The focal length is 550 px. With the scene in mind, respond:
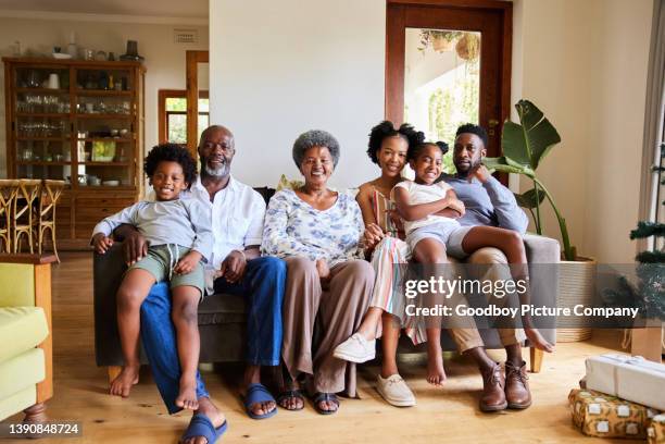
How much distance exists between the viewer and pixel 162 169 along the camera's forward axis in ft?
7.73

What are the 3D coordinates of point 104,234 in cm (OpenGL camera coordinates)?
(-93, -5, -225)

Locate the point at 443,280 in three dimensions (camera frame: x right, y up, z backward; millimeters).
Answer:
(459, -240, -2275)

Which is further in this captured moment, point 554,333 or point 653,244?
point 653,244

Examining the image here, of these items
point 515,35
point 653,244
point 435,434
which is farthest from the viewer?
point 515,35

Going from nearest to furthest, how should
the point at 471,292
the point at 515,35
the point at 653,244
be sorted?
the point at 471,292 < the point at 653,244 < the point at 515,35

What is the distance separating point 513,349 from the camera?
7.44 ft

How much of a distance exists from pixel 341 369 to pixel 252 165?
1.82m

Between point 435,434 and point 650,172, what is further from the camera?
point 650,172

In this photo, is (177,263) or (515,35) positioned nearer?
(177,263)

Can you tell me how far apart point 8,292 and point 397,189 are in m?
1.62

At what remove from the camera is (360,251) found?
2.53 meters

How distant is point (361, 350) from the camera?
2.14m

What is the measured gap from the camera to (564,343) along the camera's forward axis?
3.17 m

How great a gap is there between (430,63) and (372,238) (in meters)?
2.02

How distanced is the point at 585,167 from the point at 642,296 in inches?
59.6

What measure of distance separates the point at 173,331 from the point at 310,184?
910 mm

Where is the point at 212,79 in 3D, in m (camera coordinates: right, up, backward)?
(-0.77, 0.91, -3.53)

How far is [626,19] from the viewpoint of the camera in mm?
3611

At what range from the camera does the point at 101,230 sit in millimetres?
2258

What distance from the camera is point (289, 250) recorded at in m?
2.39

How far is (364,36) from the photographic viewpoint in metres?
3.69

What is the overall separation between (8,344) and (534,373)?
217 cm
